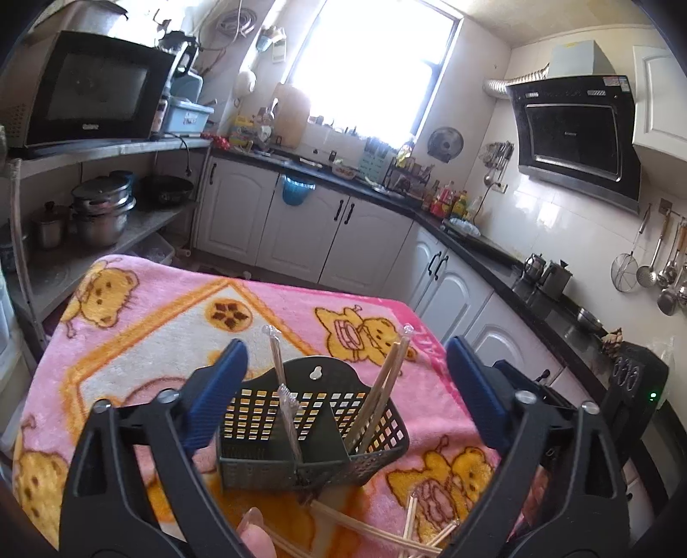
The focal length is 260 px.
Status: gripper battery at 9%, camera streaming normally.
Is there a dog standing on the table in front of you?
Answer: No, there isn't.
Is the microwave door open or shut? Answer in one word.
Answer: Shut
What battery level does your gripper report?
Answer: 9%
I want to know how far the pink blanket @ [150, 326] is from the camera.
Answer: 343mm.
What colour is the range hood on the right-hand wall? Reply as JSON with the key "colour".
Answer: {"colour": "black"}
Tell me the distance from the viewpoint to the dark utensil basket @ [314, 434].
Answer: 250mm.
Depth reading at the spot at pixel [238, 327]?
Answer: 434mm.
